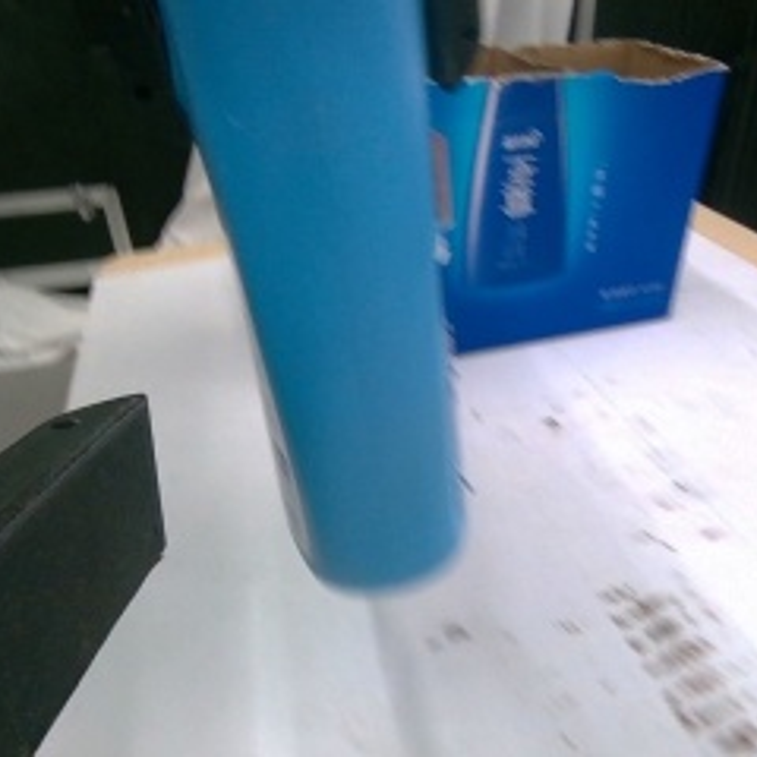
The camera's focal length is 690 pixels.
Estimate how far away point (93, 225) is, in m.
1.838
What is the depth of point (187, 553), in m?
0.300
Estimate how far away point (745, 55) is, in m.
1.715
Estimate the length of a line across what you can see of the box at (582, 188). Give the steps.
True span ~ 18.7 cm
Edges: (574, 46), (591, 326)
Apparent span = sqrt((591 - 574)**2 + (326 - 46)**2) = 281 px
